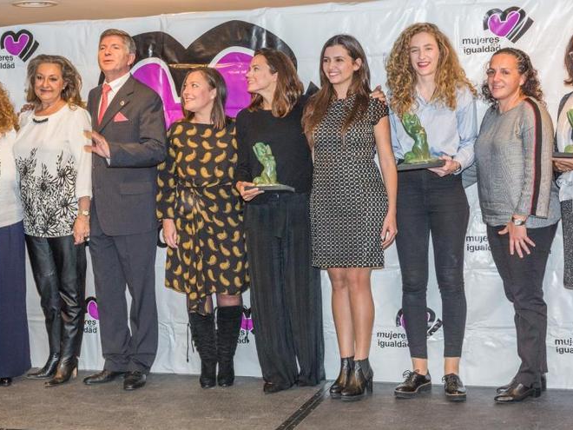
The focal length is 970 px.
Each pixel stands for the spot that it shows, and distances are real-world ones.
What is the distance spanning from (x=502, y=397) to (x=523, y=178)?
3.25 ft

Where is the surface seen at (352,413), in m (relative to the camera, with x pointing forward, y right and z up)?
(4.31, 0.29, -0.88)

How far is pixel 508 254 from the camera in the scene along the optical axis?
174 inches

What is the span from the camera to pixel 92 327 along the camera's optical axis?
537 centimetres

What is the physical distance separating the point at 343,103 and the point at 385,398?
1.39 metres

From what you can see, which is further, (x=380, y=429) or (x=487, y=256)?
(x=487, y=256)

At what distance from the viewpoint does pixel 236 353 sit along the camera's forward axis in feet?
16.8

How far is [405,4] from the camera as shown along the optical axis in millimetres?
4822

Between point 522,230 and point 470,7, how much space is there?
3.84ft

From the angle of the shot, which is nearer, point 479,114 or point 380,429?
point 380,429

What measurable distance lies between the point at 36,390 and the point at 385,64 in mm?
2396

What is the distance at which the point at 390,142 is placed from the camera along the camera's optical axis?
4521mm

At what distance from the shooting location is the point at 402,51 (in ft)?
14.9

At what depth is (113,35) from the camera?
486 centimetres

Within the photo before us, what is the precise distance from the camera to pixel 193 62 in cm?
514

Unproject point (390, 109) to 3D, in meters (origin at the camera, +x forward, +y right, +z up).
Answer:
(4.63, 0.49, 0.50)

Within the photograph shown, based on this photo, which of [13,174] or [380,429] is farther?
[13,174]

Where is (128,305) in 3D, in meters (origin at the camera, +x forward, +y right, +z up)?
(5.28, -0.87, -0.49)

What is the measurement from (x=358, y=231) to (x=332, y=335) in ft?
2.40

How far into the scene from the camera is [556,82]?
15.3 ft

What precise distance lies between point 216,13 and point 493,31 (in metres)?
1.42
